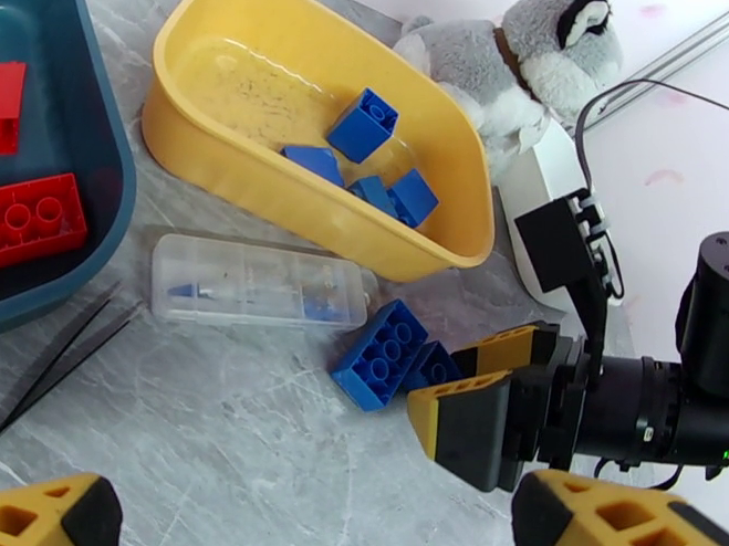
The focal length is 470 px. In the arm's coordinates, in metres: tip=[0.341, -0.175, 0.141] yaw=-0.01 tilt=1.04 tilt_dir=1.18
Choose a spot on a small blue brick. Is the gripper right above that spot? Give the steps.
Small blue brick: pixel (428, 364)
Where the gripper would land: (165, 485)
Gap right in the picture ~ 0.156 m
Gap up in the picture ~ 0.080 m
Picture right, in the arm's axes = (cos(yaw), sin(yaw)) = (cos(-0.01), sin(-0.01)) = (1.000, -0.010)
Picture up, in the arm's axes = (-sin(yaw), cos(yaw)) = (0.010, 1.000)
Move = gap right * picture right + gap up * picture up = 0.156 * (1.000, -0.010) + 0.080 * (0.010, 1.000) = (0.157, 0.078) m
New position = tip + move = (0.341, -0.175) + (0.157, 0.078) = (0.498, -0.097) m
Length of the move = sqrt(0.157**2 + 0.078**2) = 0.175 m
Lined up (within 0.02 m)? 0.175 >= 0.02, so no
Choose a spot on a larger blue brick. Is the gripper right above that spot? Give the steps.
Larger blue brick: pixel (381, 356)
Where the gripper would land: (165, 485)
Gap right in the picture ~ 0.113 m
Gap up in the picture ~ 0.078 m
Picture right, in the arm's axes = (cos(yaw), sin(yaw)) = (cos(-0.01), sin(-0.01)) = (1.000, -0.010)
Picture up, in the arm's axes = (-sin(yaw), cos(yaw)) = (0.010, 1.000)
Move = gap right * picture right + gap up * picture up = 0.113 * (1.000, -0.010) + 0.078 * (0.010, 1.000) = (0.114, 0.077) m
New position = tip + move = (0.341, -0.175) + (0.114, 0.077) = (0.455, -0.098) m
Length of the move = sqrt(0.114**2 + 0.077**2) = 0.138 m
Lined up (within 0.02 m)? 0.138 >= 0.02, so no
